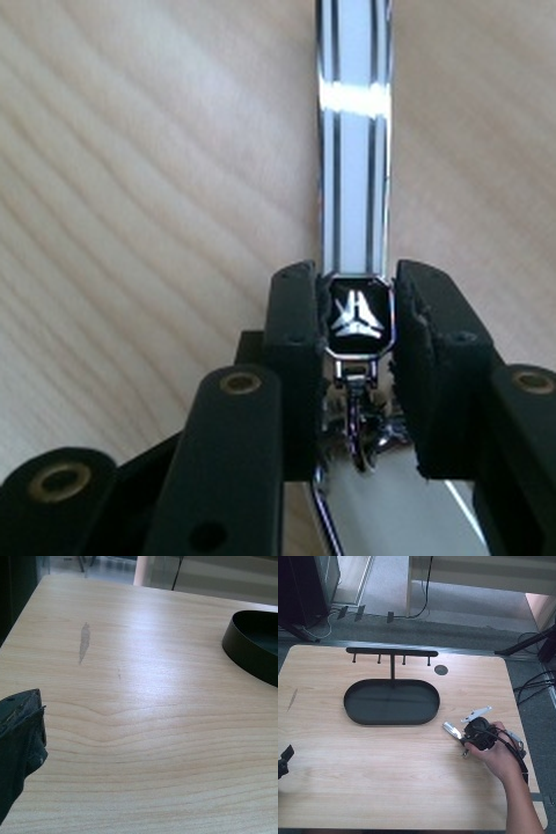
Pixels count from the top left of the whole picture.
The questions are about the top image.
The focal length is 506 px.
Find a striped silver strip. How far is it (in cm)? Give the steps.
Location: (355, 175)
Edge pixels: (320, 139), (390, 139)
Size in the image = 390 - 320 = 70 px
True size ≈ 1.4 cm
Distance from the camera = focal length · true size / size in the image = 506 · 1.4 / 70 = 10.1 cm
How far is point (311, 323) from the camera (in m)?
0.081
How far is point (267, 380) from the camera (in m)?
0.072
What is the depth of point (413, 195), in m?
0.129
